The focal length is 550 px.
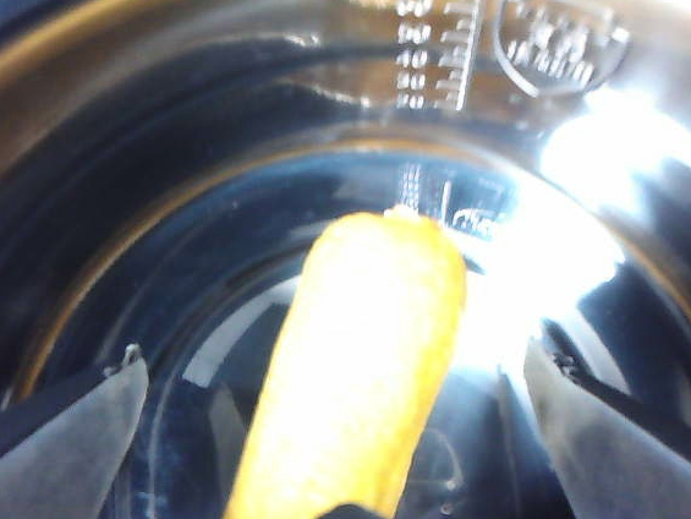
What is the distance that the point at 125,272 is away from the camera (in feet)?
0.488

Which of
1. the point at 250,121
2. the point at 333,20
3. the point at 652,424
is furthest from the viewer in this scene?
the point at 250,121

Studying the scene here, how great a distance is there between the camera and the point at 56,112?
11.2 cm

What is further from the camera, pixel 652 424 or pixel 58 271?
pixel 58 271

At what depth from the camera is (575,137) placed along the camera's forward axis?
13.0cm

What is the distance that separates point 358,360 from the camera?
11.3cm

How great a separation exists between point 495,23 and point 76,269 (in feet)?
0.369

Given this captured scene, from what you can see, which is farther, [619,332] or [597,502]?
[619,332]

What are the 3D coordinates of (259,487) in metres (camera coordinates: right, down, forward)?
(-0.017, 0.045, 0.110)

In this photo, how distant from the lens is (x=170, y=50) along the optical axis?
4.54 inches

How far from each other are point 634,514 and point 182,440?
114mm

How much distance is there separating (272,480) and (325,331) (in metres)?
0.031

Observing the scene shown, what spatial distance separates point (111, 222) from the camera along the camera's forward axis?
0.138 m

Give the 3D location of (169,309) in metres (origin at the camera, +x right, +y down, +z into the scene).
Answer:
(-0.051, 0.014, 0.159)

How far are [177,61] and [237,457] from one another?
0.108 meters

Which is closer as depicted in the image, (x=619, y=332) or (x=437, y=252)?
(x=437, y=252)

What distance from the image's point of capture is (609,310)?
5.86 inches

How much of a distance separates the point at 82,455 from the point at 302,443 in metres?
0.041

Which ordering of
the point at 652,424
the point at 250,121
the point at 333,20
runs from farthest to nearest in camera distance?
the point at 250,121 > the point at 333,20 > the point at 652,424

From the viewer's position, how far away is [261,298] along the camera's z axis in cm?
17.0

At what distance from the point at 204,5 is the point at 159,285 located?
7.8cm

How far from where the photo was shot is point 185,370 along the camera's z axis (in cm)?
16.2

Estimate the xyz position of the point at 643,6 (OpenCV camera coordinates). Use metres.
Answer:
(0.055, -0.047, 0.103)
